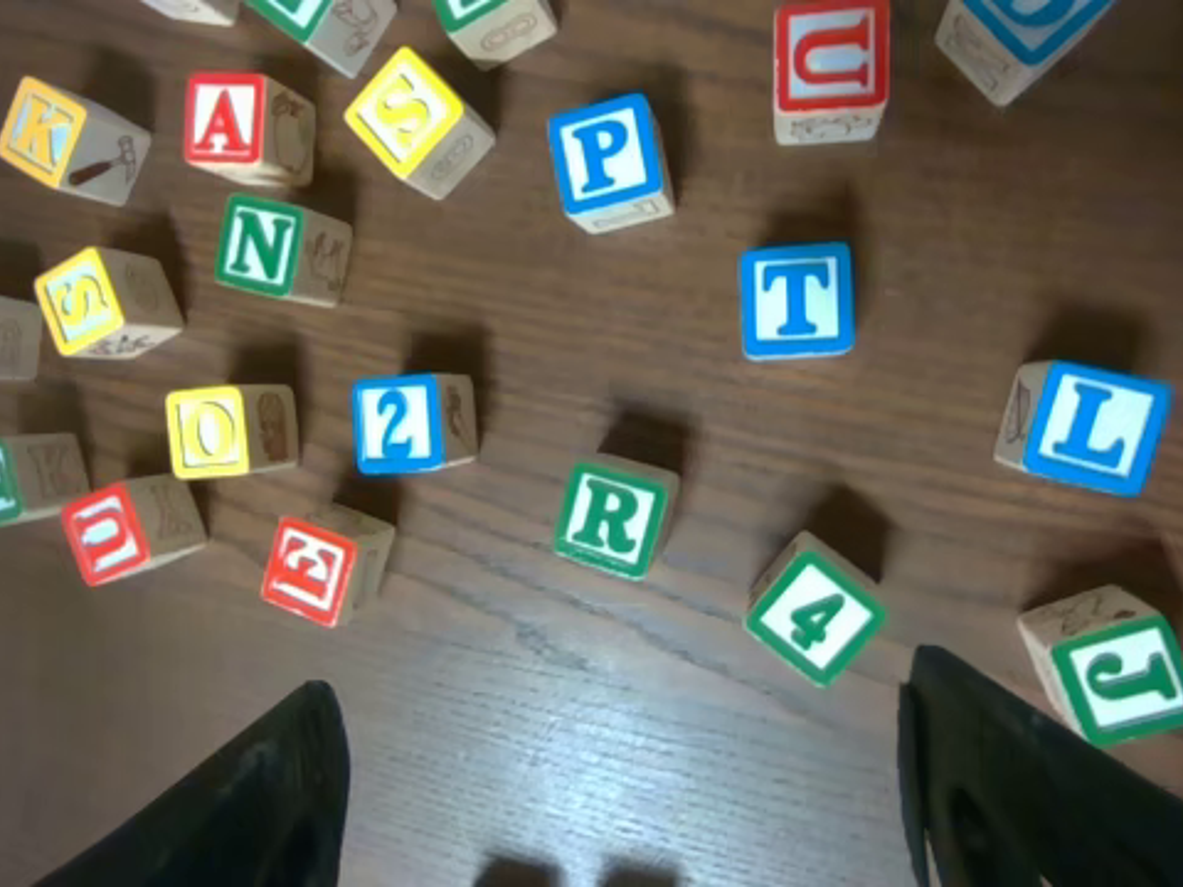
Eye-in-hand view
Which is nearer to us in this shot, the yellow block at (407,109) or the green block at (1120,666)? the green block
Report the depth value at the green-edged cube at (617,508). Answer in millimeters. roughly 238 millimeters
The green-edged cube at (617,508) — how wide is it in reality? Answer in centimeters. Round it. roughly 3 centimeters
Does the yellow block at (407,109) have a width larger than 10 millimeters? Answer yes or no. yes
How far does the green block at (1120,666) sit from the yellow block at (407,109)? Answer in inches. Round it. roughly 10 inches
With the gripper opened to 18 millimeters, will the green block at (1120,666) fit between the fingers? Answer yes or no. no
